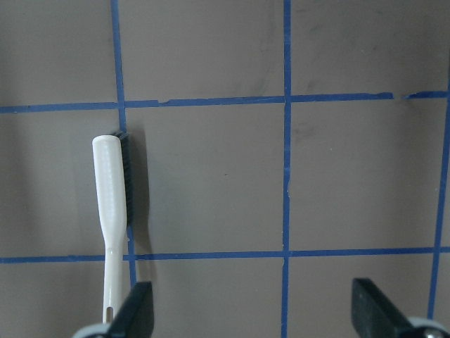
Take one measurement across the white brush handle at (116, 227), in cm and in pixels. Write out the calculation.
Physical span: about 3.2 cm
Edges: (102, 228), (125, 227)
Span in pixels = sqrt((125 - 102)^2 + (228 - 227)^2) = 23 px
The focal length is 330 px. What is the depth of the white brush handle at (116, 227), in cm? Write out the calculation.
Distance = focal length * physical span / span in pixels = 330 * 3.2 / 23 = 45.9 cm
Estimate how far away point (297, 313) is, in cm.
53.0
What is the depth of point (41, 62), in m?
0.47
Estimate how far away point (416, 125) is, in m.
0.48
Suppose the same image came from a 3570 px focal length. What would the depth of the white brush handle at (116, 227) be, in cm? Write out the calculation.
Distance = focal length * physical span / span in pixels = 3570 * 3.2 / 23 = 496.7 cm
